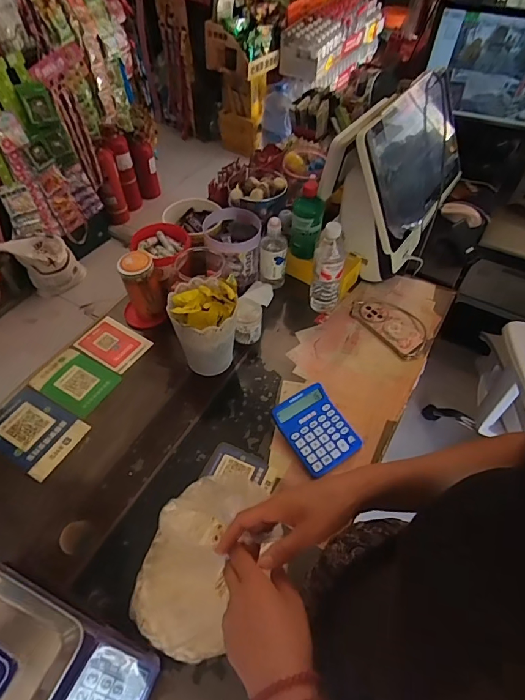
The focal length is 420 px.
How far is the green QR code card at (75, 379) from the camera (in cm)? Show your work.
Opposite edges: (45, 365), (103, 400)
Physical span: about 13.8 cm
Span in pixels = sqrt((103 - 45)^2 + (400 - 365)^2) = 68 px
Depth = focal length * physical span / span in pixels = 420 * 13.8 / 68 = 85.2 cm
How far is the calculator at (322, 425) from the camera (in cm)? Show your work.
Opposite edges: (291, 396), (341, 464)
Physical span: about 15.9 cm
Span in pixels = sqrt((341 - 291)^2 + (464 - 396)^2) = 84 px
Depth = focal length * physical span / span in pixels = 420 * 15.9 / 84 = 79.5 cm
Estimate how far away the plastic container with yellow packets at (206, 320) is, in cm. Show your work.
Opposite edges: (202, 277), (202, 376)
Physical span: about 19.7 cm
Span in pixels = 376 - 277 = 99 px
Depth = focal length * physical span / span in pixels = 420 * 19.7 / 99 = 83.6 cm
